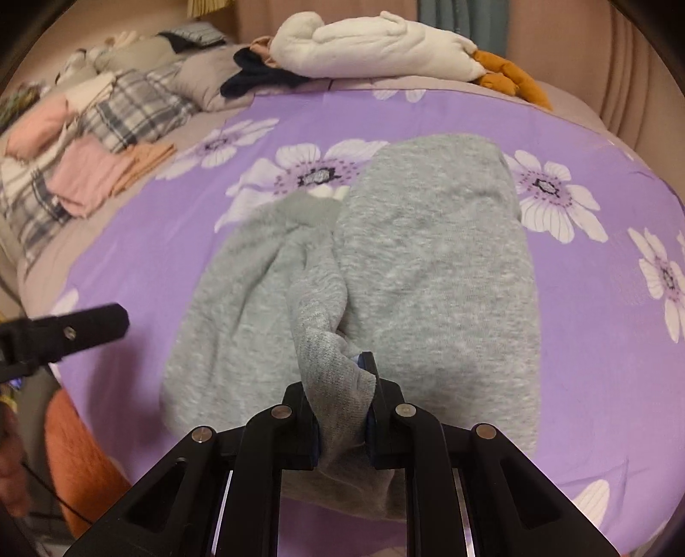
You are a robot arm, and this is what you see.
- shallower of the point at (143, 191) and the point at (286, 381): point at (286, 381)
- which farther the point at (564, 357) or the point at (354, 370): point at (564, 357)
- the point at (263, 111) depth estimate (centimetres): 52.4
